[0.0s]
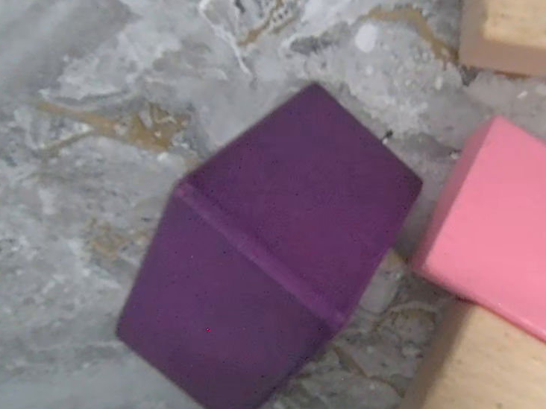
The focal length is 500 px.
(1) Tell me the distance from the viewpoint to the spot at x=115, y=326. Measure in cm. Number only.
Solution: 10.0
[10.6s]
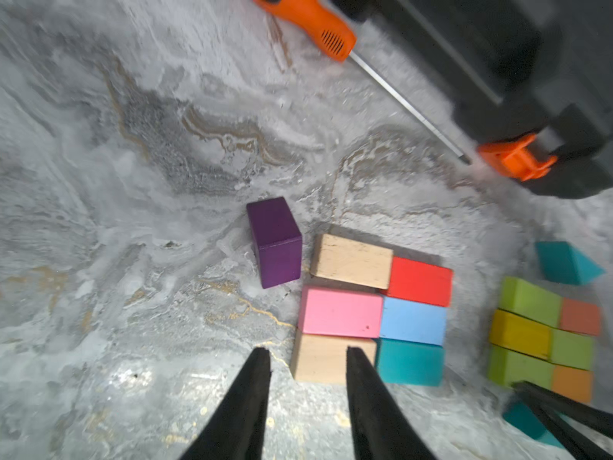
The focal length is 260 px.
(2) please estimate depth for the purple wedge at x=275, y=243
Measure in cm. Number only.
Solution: 15.9
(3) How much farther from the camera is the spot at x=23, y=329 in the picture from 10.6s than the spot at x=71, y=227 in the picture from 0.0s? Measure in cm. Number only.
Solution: 4.8
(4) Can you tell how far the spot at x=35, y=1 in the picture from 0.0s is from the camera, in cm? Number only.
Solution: 10.6
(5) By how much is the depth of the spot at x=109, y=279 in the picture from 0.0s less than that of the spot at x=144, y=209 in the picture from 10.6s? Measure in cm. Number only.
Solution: 6.7
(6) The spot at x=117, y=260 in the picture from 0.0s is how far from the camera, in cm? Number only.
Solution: 10.1
